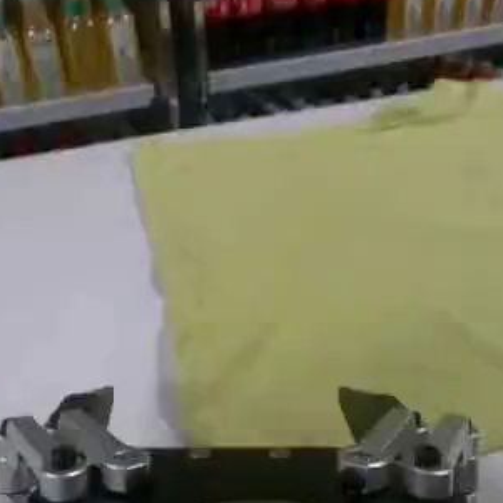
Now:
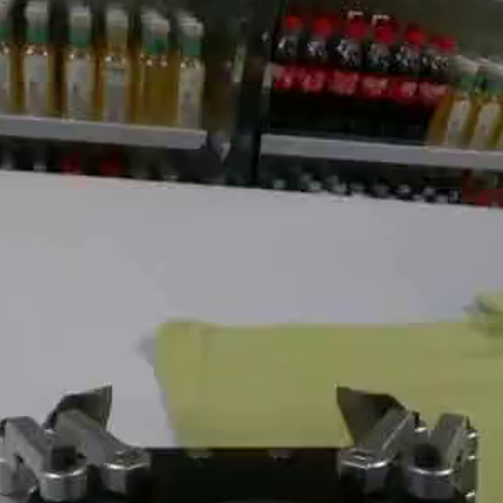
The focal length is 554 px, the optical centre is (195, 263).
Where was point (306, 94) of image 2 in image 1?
[247, 17]
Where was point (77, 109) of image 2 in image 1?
[13, 94]
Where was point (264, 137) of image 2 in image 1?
[211, 75]
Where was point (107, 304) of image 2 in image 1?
[30, 292]
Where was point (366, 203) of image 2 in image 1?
[316, 115]
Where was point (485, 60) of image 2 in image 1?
out of view
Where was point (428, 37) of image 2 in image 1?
out of view
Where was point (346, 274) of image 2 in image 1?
[295, 197]
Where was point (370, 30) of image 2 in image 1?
out of view
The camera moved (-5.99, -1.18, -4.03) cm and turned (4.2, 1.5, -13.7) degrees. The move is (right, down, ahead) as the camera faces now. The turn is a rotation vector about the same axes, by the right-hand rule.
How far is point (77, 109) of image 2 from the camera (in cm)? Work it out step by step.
Same point in image 1: (13, 94)
Lens distortion: small
Without the rotation = (13, 94) rotated by (-4.2, -1.5, 13.7) degrees = (41, 97)
Shift in x = 41 - 77 = -36 px
Pixels from centre = 41 - 195 = -154 px
Depth = (focal length × move right - pixels from centre × move ahead) / shift = (554 × (-5.99) - (-154) × (-4.03)) / (-36) = (-3318.46 - 620.62) / (-36) = -3939.08 / (-36) = 109.4 cm
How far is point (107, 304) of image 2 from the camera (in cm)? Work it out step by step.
Same point in image 1: (30, 292)
Lens distortion: small
Without the rotation = (30, 292) rotated by (-4.2, -1.5, 13.7) degrees = (6, 291)
Shift in x = 6 - 107 = -101 px
Pixels from centre = 6 - 195 = -189 px
Depth = (focal length × move right - pixels from centre × move ahead) / shift = (554 × (-5.99) - (-189) × (-4.03)) / (-101) = (-3318.46 - 761.67) / (-101) = -4080.13 / (-101) = 40.4 cm
